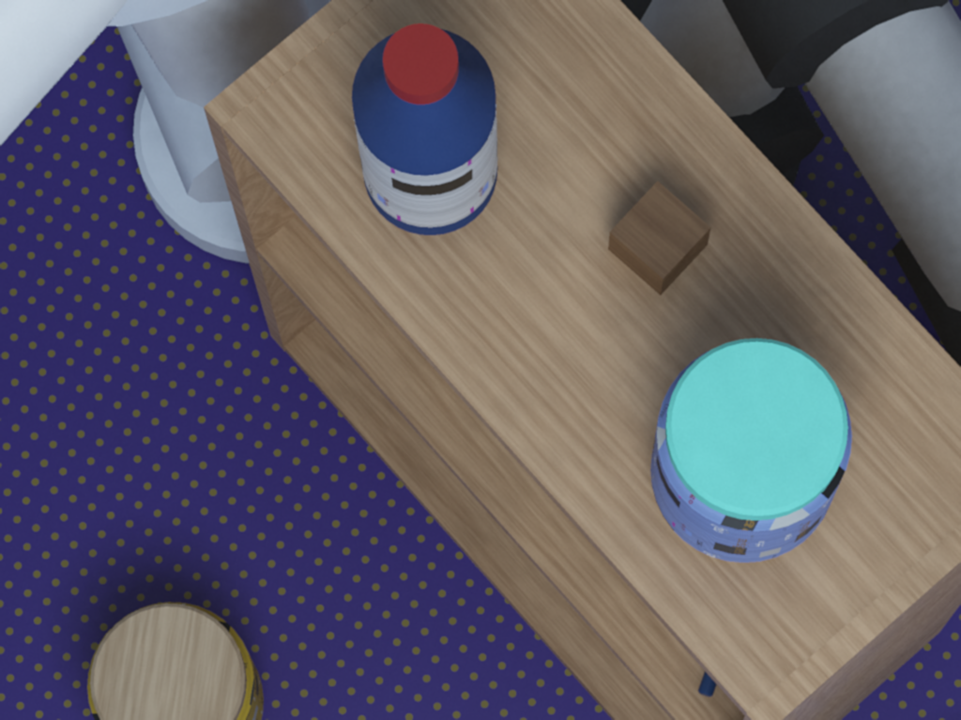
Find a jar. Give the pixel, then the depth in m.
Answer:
[750,450], 1.538 m

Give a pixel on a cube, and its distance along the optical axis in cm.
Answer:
[659, 238], 163.4 cm

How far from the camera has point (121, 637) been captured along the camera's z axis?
1992 mm

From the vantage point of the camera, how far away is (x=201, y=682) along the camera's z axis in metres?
1.986

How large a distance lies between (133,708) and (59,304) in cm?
26.8

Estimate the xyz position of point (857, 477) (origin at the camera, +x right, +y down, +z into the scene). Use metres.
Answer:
(0.164, 0.051, 1.642)

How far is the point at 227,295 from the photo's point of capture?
2135mm

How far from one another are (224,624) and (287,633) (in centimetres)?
8.8

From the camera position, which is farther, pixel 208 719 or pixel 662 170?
pixel 208 719

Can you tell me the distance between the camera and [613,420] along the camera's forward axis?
1649 millimetres

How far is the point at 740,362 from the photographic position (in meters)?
1.546

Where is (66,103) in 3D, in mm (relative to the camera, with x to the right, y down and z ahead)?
(-237, -147, 2161)

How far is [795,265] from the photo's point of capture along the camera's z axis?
1663 mm

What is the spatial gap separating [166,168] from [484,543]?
0.903 ft

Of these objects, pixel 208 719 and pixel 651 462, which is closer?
pixel 651 462

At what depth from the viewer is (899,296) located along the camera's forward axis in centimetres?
213.1

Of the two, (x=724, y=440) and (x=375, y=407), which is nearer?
(x=724, y=440)

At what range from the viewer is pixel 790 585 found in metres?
1.632

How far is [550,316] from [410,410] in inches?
9.21
